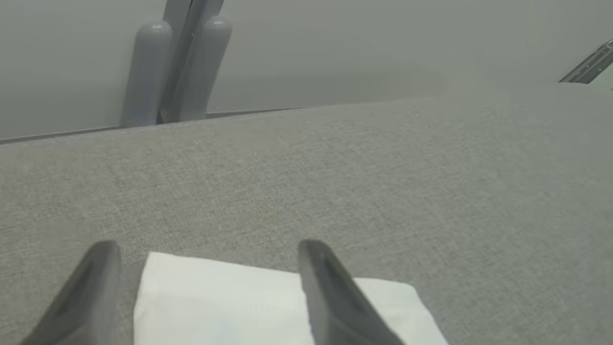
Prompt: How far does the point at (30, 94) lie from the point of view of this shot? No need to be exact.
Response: ~38 centimetres

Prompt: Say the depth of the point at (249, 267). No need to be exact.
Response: ~19 centimetres

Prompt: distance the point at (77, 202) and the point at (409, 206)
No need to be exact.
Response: ~18 centimetres

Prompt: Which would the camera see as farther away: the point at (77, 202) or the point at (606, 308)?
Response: the point at (606, 308)

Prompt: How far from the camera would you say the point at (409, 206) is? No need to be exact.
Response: ~26 centimetres

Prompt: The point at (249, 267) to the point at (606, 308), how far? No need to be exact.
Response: ~23 centimetres

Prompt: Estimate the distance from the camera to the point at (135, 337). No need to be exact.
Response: ~15 centimetres

